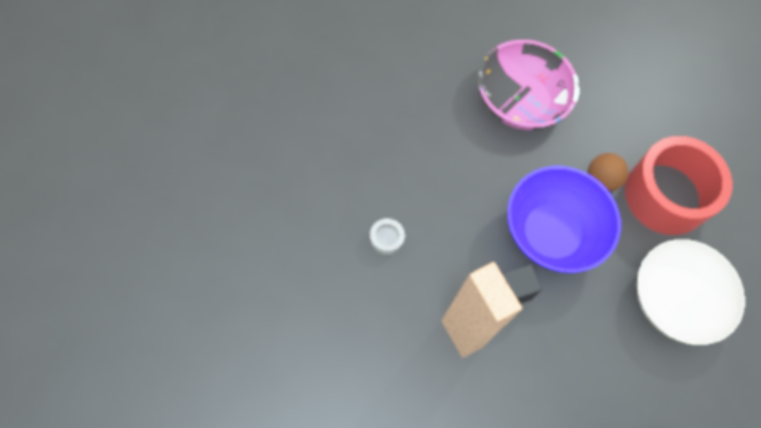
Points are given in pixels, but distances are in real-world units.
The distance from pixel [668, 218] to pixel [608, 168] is 0.08 m.
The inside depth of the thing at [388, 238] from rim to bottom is 0.01 m.
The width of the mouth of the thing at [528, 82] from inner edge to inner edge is 0.11 m.
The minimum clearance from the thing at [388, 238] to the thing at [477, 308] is 0.09 m.
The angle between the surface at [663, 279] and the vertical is 90°.
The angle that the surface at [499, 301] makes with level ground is 1°.
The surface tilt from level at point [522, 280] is 0°.
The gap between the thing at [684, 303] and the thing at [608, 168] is 0.08 m.
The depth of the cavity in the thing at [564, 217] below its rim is 0.04 m.
